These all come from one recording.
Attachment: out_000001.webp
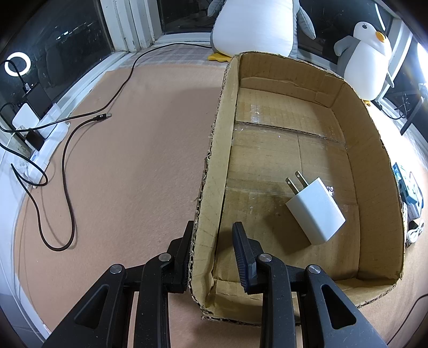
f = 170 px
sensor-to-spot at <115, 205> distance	14.7 centimetres
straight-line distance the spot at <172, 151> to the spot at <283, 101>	16.4 centimetres
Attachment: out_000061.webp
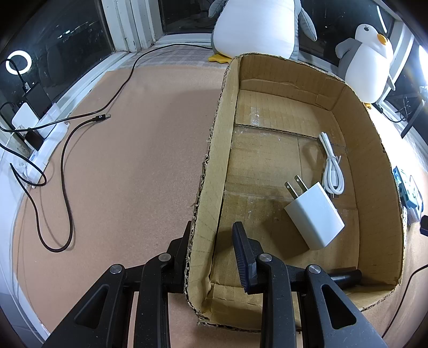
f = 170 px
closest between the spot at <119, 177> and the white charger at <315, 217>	The white charger at <315, 217>
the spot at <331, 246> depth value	11.8 centimetres
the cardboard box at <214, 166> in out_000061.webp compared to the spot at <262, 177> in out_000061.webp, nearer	The cardboard box at <214, 166> in out_000061.webp
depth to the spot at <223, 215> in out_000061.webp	13.6 centimetres
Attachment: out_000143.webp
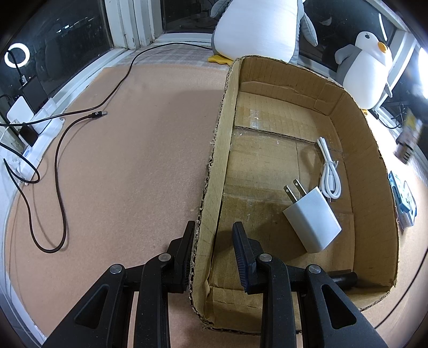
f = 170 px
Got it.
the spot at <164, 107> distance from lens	19.7 centimetres
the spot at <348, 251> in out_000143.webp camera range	12.0 centimetres
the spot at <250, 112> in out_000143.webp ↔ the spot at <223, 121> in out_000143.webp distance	8.9 centimetres
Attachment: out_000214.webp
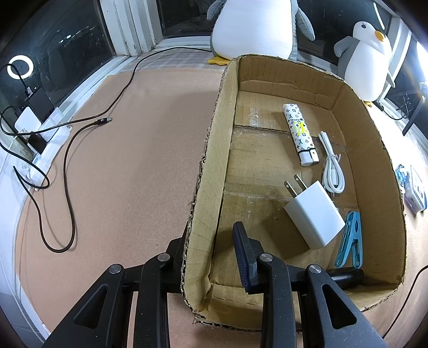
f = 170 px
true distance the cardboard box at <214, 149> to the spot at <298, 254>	10.9 centimetres
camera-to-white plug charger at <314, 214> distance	10.7 centimetres
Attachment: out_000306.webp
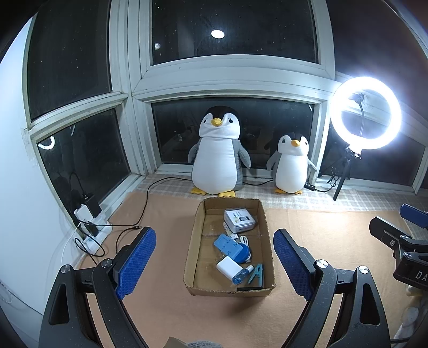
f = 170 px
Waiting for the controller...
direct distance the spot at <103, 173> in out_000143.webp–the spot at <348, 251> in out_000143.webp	28.0 centimetres
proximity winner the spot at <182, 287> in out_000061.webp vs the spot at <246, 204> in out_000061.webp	The spot at <182, 287> in out_000061.webp
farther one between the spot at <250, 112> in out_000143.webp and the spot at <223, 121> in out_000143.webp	The spot at <250, 112> in out_000143.webp
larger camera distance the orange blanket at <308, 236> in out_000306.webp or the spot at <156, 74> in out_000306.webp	The spot at <156, 74> in out_000306.webp
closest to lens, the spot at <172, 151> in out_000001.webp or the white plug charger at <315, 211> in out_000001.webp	The white plug charger at <315, 211> in out_000001.webp
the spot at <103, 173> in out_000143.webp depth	15.3 centimetres
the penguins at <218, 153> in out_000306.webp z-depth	51.0 centimetres
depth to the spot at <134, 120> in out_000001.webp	19.5 centimetres
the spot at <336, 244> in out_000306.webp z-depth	34.5 centimetres
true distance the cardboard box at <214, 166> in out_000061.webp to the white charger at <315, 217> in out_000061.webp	8.6 centimetres
